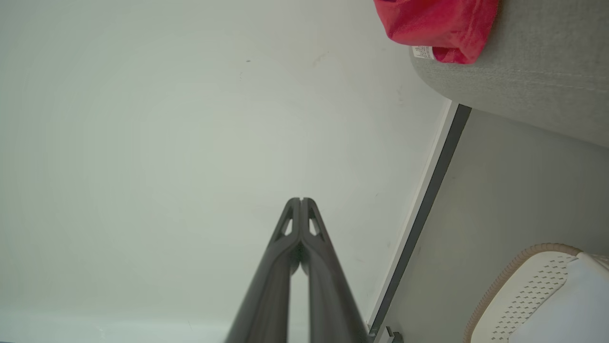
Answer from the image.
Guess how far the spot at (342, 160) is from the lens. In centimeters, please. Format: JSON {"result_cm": 67.0}
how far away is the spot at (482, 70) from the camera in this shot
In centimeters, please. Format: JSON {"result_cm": 21.4}
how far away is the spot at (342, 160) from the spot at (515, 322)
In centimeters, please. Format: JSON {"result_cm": 50.3}
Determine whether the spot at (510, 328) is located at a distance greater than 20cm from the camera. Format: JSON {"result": true}
